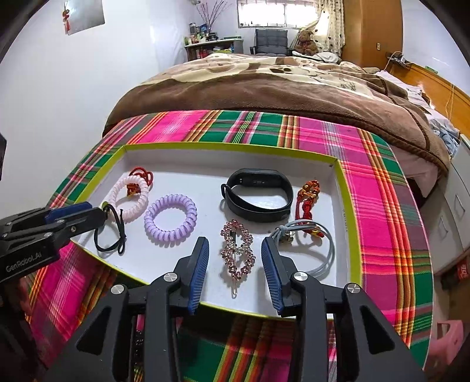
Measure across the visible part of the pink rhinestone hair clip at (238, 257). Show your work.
Actual span ≈ 2.4 cm
Edges: (224, 259), (254, 255)
Apparent span = √((254 − 224)² + (259 − 255)²) = 30 px
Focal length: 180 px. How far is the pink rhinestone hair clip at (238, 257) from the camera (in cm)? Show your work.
Depth = focal length × actual span ÷ apparent span = 180 × 2.4 ÷ 30 = 14.4 cm
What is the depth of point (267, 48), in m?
1.802
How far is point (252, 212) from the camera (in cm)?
14.9
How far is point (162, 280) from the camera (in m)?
0.075
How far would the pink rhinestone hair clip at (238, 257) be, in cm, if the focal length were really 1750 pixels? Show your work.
Depth = focal length × actual span ÷ apparent span = 1750 × 2.4 ÷ 30 = 140.0 cm
